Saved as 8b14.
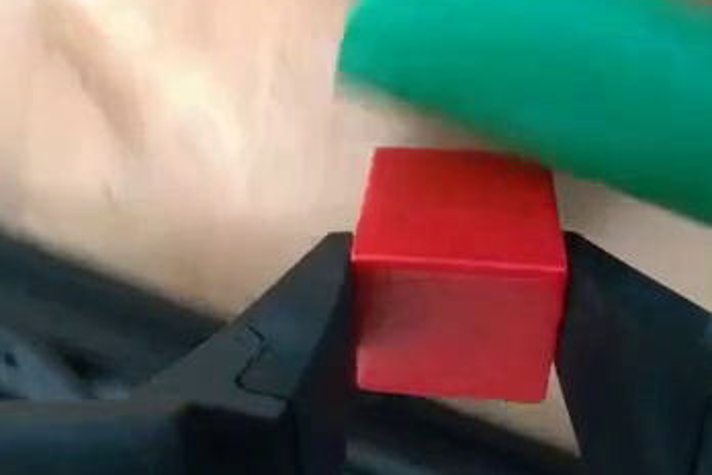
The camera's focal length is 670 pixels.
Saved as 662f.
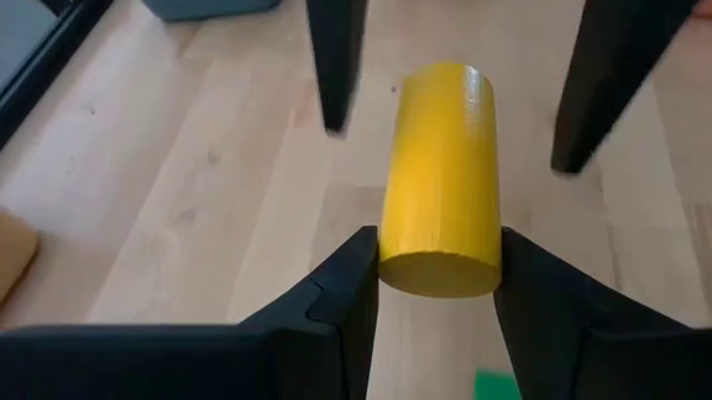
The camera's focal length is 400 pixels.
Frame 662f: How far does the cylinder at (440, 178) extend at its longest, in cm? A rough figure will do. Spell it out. six centimetres
